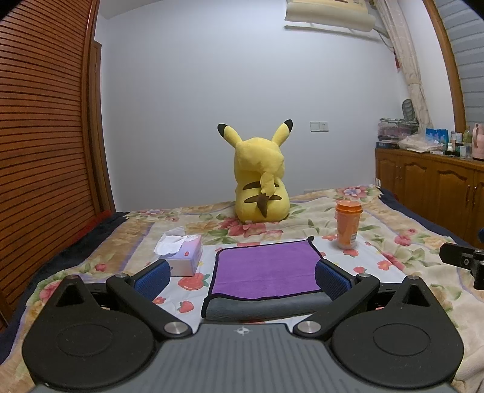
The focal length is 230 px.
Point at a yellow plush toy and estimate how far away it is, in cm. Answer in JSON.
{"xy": [261, 194], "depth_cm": 88.8}
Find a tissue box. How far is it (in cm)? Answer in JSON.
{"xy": [184, 264], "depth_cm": 54.6}
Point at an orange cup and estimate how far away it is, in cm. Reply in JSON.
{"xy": [348, 210], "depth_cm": 58.6}
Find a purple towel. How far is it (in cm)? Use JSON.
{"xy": [276, 271], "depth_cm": 55.0}
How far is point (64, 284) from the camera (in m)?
0.071
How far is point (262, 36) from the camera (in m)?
1.571
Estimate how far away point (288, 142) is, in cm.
186.1
